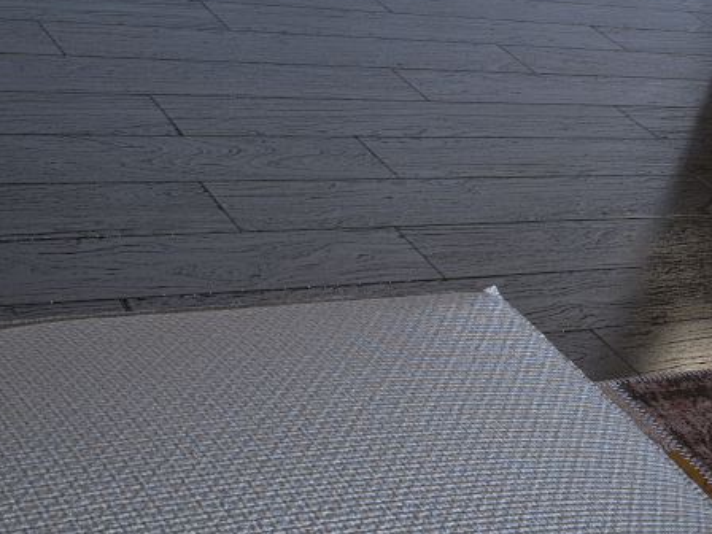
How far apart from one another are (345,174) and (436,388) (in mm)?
1241

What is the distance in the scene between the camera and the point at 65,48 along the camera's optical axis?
243 cm

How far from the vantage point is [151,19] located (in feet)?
8.73

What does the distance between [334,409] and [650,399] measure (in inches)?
38.8

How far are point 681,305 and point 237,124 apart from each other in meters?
0.78

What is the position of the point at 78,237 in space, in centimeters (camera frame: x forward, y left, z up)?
(188, 37, 4)

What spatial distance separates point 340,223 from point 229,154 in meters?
0.24

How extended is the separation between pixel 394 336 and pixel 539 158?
1.47 metres

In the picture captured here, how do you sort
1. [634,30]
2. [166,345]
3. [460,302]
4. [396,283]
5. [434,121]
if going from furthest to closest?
[634,30] → [434,121] → [396,283] → [460,302] → [166,345]

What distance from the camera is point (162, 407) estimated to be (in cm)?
94

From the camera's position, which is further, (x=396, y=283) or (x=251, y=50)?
(x=251, y=50)

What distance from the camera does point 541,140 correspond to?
264cm

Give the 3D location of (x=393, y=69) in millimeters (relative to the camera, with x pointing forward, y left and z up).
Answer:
(2768, -74, 391)

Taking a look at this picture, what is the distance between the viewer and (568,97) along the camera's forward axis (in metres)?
2.89

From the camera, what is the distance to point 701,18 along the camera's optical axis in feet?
12.3

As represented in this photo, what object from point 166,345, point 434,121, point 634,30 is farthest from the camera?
point 634,30

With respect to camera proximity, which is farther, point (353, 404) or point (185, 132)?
point (185, 132)

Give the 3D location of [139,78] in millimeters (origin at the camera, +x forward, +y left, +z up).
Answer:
(2399, 371, 323)

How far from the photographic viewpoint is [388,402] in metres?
1.02

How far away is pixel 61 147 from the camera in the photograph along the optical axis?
2.10m

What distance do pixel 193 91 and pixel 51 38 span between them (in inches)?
10.9

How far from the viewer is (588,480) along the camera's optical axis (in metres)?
1.01
